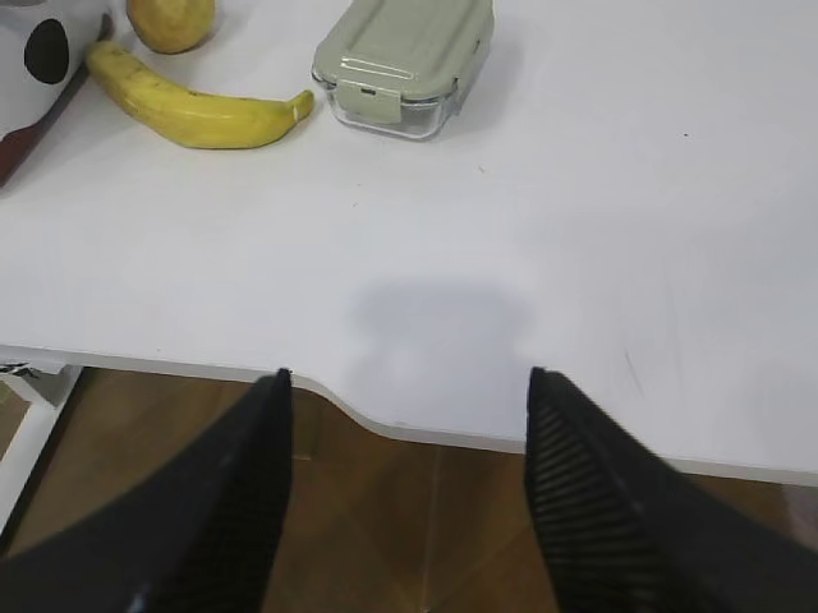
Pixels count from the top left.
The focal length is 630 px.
> Tell me whether the banana at (193, 110) sits left of the fingers.
yes
> How far to go forward till I'm level with the banana at (193, 110)? Answer in cm.
35.1 centimeters
